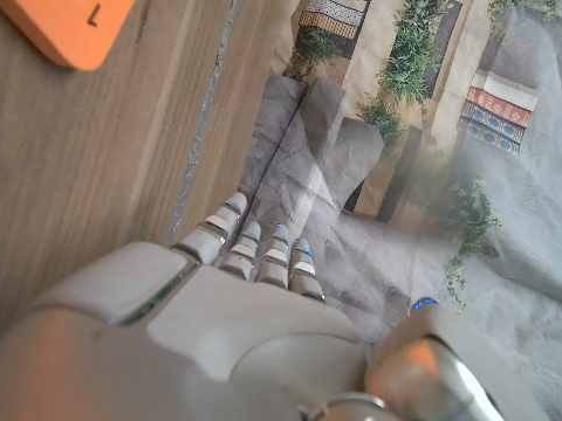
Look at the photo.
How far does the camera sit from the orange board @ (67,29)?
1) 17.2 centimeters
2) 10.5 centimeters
2

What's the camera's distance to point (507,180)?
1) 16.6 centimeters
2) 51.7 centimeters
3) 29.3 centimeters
2

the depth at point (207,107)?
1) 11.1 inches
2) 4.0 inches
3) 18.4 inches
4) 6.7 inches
1

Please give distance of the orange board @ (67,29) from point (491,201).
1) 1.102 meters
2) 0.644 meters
2

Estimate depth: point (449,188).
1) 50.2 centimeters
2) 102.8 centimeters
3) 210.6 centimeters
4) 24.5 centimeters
1

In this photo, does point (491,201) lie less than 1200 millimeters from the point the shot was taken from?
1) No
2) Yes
2

